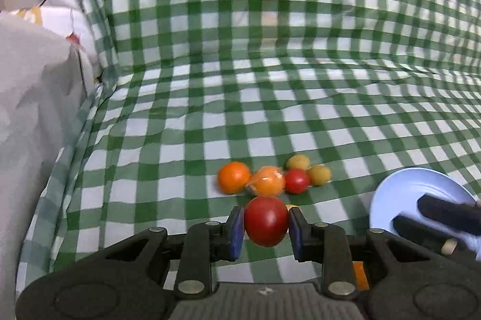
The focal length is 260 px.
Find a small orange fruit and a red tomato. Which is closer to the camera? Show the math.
Small orange fruit: at (233, 175), depth ≈ 28.0 cm
Red tomato: at (266, 213), depth ≈ 14.2 cm
Compare the depths: 14.2 < 28.0
Answer: red tomato
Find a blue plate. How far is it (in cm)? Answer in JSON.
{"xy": [398, 195], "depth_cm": 29.8}
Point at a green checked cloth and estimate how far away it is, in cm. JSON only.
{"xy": [352, 46], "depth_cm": 56.1}
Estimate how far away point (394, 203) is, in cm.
29.0
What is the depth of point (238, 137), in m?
0.36
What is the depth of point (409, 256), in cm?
7.3
